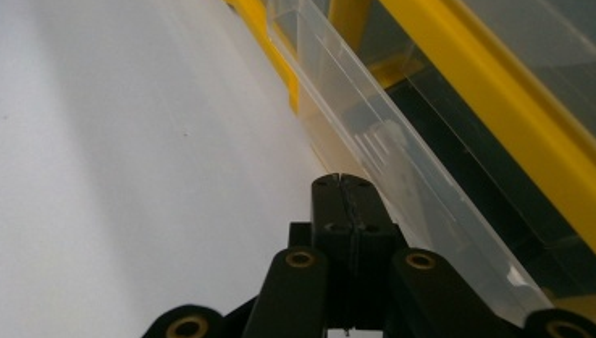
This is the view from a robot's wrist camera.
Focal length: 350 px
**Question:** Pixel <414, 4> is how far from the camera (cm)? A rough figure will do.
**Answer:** Maybe 9 cm.

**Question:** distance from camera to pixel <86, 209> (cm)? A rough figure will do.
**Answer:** Close to 19 cm.

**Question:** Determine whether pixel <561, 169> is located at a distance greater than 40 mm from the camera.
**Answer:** Yes.

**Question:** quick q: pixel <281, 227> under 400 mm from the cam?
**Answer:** Yes.

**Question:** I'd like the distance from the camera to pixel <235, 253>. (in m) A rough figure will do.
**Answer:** It's 0.18 m away.

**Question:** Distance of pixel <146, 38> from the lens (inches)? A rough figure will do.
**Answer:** It's 9 in away.

